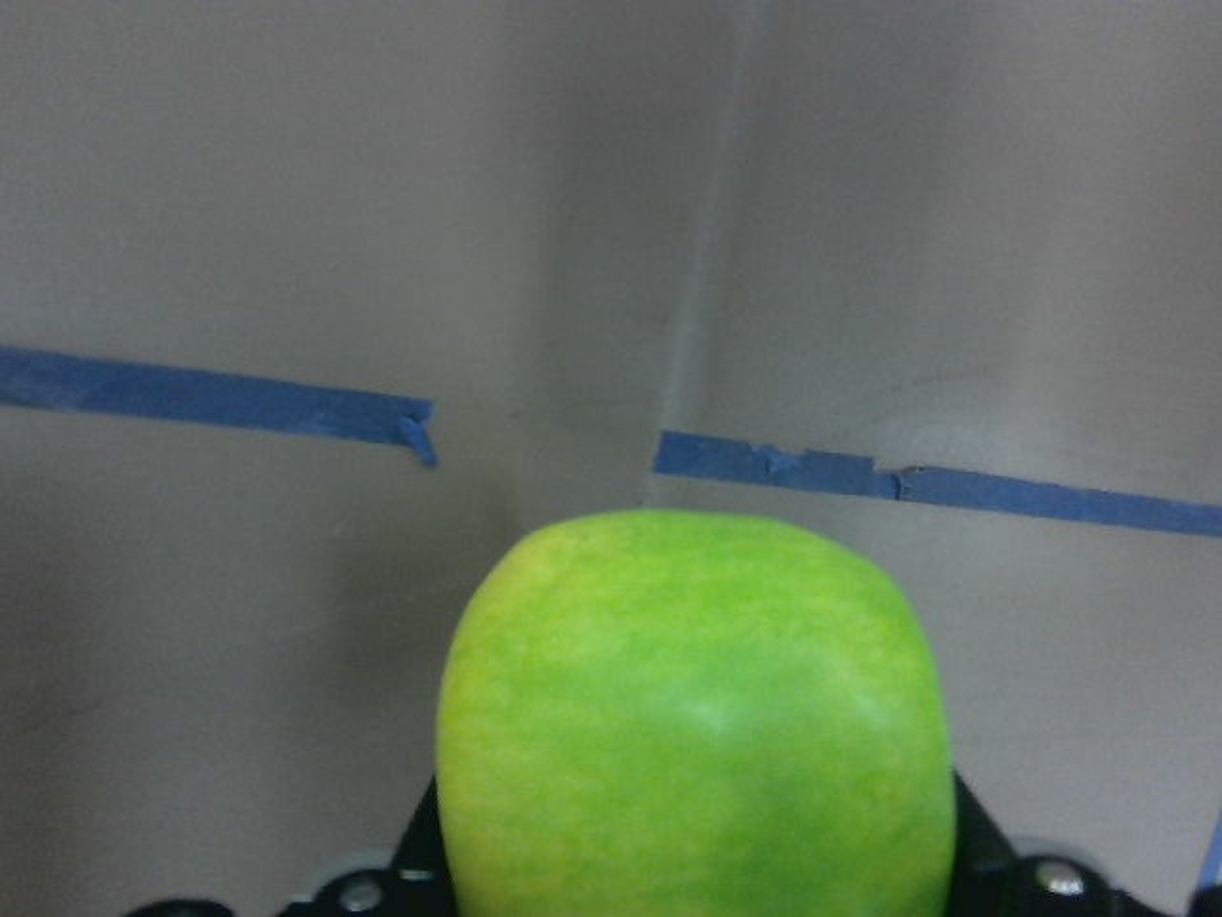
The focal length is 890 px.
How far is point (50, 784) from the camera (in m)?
0.169
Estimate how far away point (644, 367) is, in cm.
19.2
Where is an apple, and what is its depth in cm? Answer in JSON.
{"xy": [694, 721], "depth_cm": 12.7}
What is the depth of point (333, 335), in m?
0.169
